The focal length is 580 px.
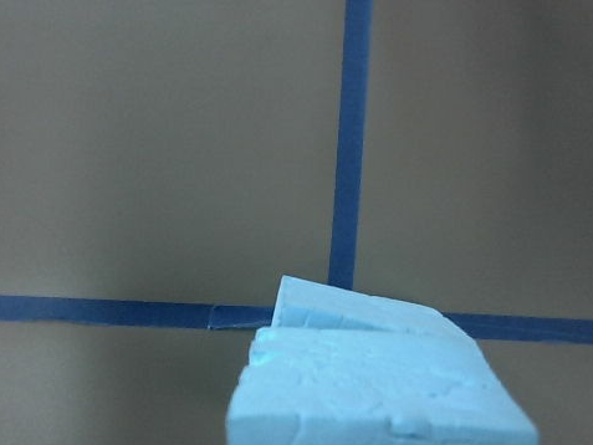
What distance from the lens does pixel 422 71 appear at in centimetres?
22.8

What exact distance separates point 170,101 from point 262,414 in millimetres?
143

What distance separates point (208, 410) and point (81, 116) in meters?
0.12

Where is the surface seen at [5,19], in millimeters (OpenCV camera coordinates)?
(-111, -78, 227)

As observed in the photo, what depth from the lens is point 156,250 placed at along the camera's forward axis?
0.23 m

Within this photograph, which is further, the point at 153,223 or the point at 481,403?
the point at 153,223

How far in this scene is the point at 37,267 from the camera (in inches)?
8.90

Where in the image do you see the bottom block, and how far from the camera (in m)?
(349, 308), 0.204 m

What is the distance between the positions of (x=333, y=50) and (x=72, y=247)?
127 mm

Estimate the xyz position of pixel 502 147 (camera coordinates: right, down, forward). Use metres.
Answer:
(0.082, -0.030, 0.228)

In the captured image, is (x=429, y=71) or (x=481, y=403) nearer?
(x=481, y=403)

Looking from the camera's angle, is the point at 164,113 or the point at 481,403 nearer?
the point at 481,403

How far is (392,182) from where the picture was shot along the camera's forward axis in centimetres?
22.7

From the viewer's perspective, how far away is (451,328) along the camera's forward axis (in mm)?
221

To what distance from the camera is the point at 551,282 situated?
0.745 ft

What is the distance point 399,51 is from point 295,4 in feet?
0.15

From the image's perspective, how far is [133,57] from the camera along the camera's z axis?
0.23 meters

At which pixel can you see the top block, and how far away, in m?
(382, 438), 0.121 m

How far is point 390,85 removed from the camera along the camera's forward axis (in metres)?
0.23
